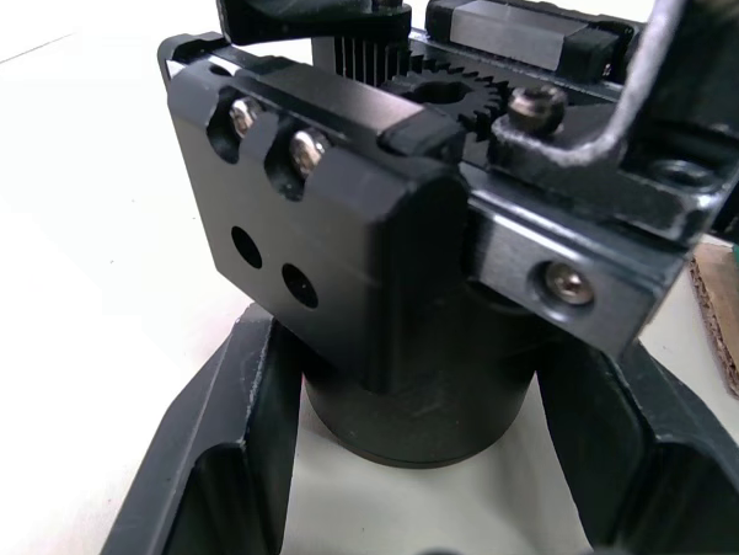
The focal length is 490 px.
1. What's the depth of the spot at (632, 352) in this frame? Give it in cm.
Around 7 centimetres.
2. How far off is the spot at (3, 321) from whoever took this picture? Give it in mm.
I'd say 111 millimetres.
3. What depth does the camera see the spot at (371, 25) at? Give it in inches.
The camera is 3 inches from the spot at (371, 25).
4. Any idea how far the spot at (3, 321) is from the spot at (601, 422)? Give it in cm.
About 12 centimetres apart.
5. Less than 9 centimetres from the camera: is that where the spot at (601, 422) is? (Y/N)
Y
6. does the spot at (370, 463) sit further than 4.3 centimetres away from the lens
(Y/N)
Y
